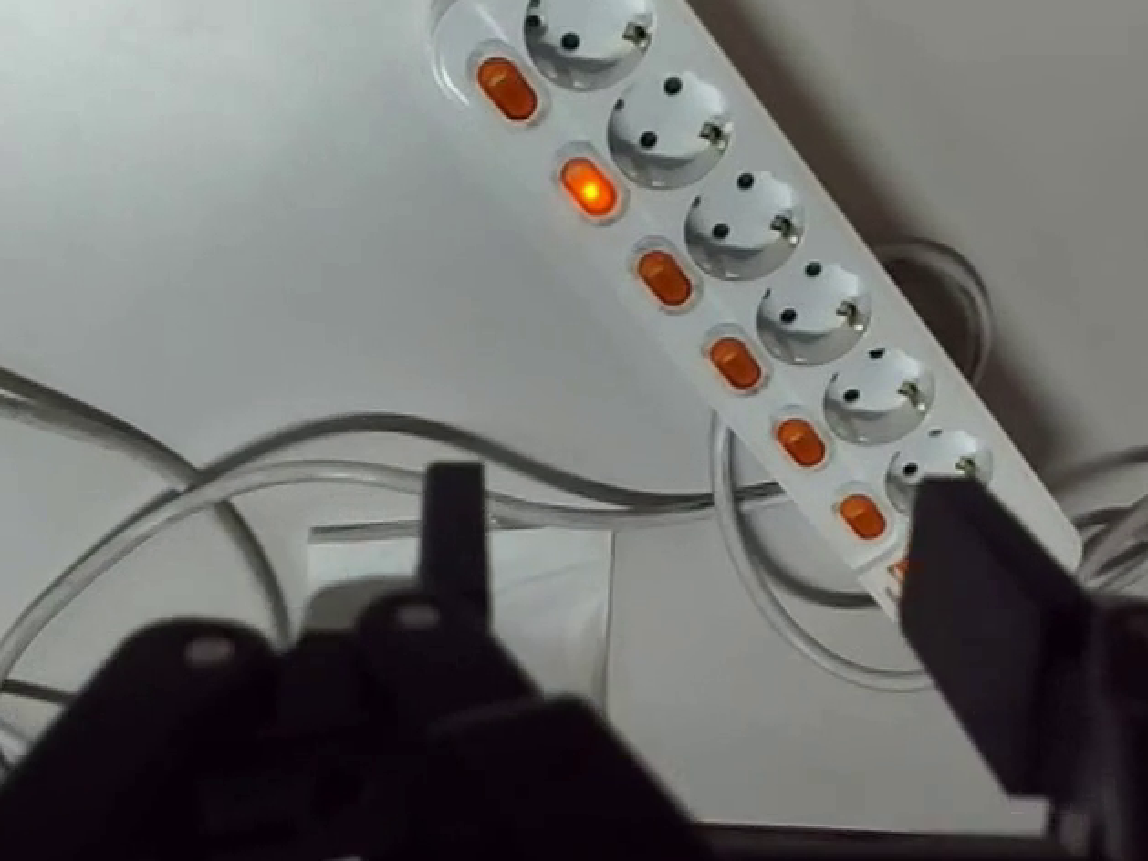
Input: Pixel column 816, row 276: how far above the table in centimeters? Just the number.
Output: 2.9
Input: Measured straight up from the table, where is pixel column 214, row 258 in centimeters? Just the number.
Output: 0.0
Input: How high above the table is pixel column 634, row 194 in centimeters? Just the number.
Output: 4.1
